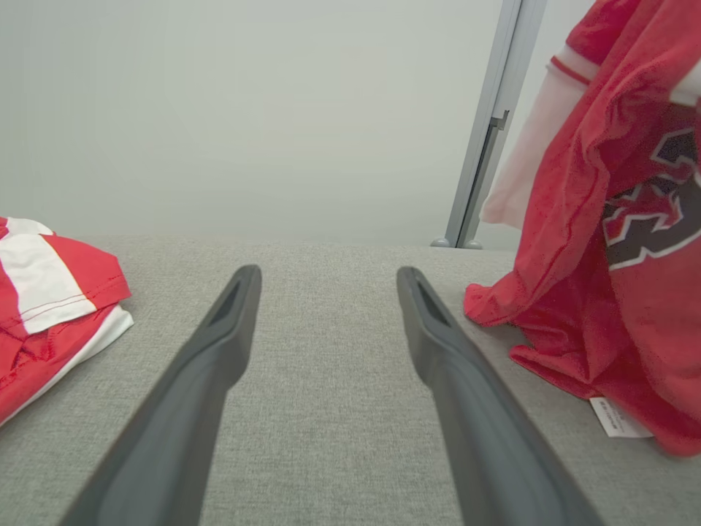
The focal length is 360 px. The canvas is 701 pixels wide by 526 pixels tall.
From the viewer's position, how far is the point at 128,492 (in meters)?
0.050

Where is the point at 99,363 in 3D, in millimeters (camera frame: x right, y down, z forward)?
(-173, 70, 240)

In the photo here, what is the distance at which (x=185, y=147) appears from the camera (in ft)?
2.135

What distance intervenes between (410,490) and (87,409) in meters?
0.195

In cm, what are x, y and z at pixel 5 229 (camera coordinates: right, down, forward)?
(-30.7, -2.9, 29.8)

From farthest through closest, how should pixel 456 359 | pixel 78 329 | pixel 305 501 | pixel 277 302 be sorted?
1. pixel 277 302
2. pixel 78 329
3. pixel 305 501
4. pixel 456 359

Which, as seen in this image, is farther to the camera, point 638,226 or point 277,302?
point 277,302

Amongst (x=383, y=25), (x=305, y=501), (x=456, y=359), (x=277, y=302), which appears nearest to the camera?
(x=456, y=359)

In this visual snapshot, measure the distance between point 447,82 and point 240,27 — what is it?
356 mm

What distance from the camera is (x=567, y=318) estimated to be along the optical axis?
0.257 meters

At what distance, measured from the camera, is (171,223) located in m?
0.726

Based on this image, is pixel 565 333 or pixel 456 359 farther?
pixel 565 333

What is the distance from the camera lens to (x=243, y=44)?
0.571 m

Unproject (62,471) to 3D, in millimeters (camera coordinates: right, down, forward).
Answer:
(-151, 110, 179)

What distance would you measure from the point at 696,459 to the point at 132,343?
379 millimetres

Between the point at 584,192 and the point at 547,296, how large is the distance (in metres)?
0.111

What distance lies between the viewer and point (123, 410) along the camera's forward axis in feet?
0.695

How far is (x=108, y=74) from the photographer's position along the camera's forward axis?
1.912 ft

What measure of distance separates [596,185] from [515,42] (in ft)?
1.824

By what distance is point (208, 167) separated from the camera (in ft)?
2.199

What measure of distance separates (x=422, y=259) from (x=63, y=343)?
0.325m

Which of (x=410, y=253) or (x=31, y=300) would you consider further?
(x=410, y=253)

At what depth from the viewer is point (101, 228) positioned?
725 millimetres
